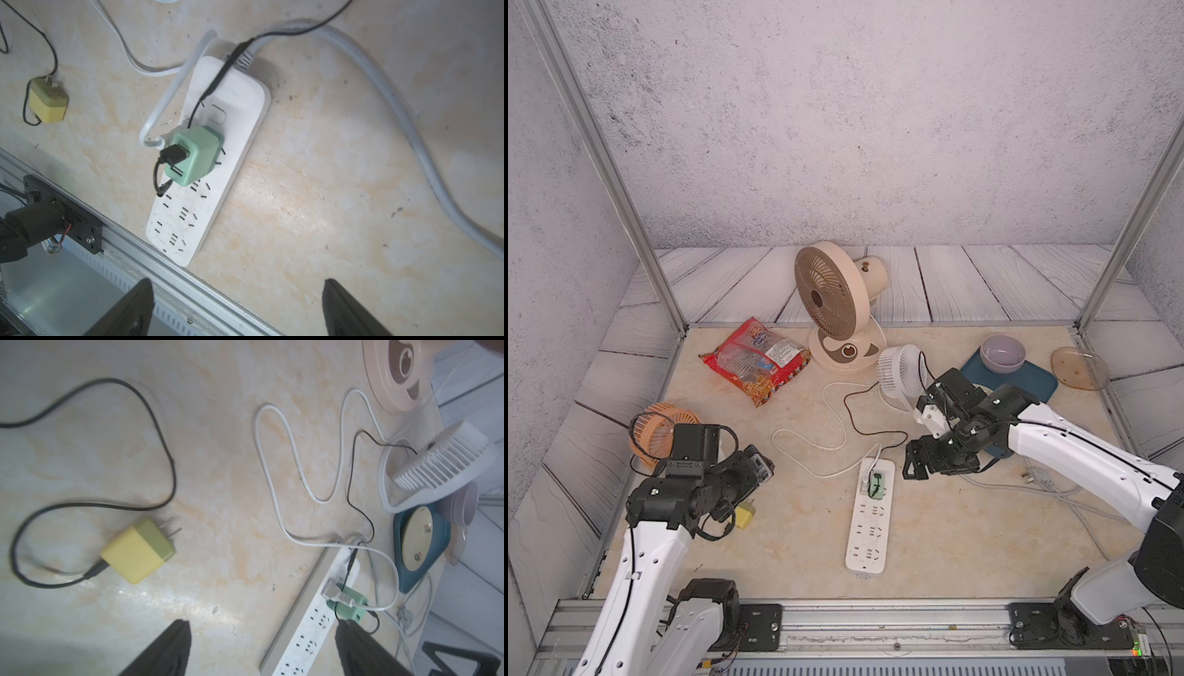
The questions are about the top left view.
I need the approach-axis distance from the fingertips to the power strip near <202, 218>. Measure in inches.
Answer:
4.5 in
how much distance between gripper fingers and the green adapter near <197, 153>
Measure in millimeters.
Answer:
89 mm
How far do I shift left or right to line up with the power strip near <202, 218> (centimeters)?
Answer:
Left: 4.2 cm
